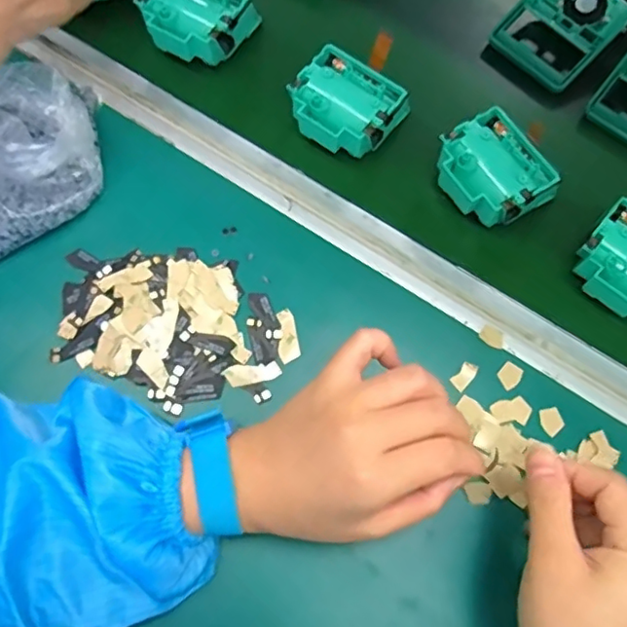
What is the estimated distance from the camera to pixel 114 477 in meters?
0.293

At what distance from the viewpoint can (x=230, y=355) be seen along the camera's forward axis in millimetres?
394

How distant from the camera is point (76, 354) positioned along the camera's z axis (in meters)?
0.393

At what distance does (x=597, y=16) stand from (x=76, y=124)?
430mm

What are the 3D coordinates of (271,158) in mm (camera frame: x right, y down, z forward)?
(-33, -120, 449)

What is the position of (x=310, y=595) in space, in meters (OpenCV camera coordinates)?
(-0.002, 0.174, 0.359)

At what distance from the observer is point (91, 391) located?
0.316m

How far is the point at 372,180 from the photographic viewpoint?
462 mm

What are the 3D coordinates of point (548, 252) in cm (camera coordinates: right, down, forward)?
(18.0, -4.7, 44.5)

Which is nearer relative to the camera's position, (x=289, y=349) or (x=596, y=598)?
(x=596, y=598)

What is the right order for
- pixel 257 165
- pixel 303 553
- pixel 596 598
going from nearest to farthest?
pixel 596 598 → pixel 303 553 → pixel 257 165

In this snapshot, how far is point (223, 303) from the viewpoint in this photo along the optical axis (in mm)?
404

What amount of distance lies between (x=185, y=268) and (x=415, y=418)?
20.1 cm

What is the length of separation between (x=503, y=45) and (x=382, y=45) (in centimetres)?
12.8

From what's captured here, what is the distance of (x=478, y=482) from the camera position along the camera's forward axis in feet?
1.224

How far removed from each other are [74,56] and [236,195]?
0.199m

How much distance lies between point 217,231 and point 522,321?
228 mm

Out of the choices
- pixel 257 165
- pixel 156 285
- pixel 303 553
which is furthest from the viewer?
pixel 257 165

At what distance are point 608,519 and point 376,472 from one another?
12.3 cm

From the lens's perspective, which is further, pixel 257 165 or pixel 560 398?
pixel 257 165

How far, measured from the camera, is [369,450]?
28.4 cm

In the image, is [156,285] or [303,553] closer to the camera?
[303,553]

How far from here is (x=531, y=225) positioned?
0.451 m
